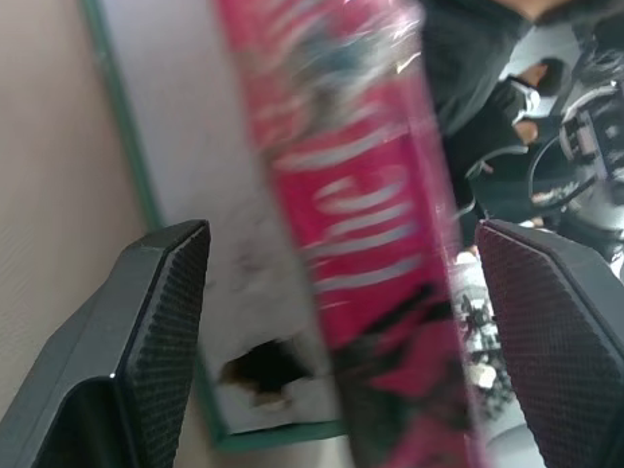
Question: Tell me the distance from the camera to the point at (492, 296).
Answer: approximately 9 cm

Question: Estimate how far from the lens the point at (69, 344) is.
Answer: approximately 6 cm

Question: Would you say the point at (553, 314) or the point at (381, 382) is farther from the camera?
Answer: the point at (381, 382)

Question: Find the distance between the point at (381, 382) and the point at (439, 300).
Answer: approximately 2 cm

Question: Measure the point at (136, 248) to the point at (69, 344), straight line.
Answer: approximately 2 cm

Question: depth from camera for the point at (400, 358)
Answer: approximately 10 cm

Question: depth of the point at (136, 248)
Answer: approximately 8 cm

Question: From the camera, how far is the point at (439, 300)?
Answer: approximately 10 cm

